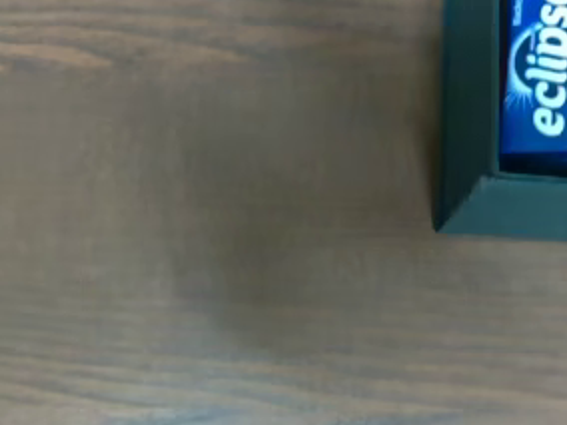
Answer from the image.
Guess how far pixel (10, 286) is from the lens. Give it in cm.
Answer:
31.6
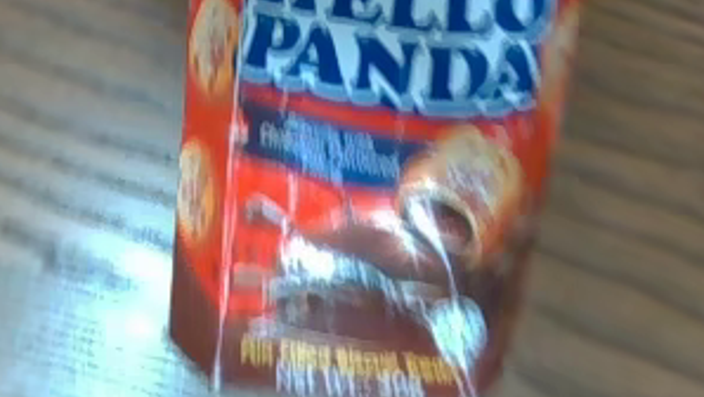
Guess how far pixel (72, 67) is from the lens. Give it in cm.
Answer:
17.4
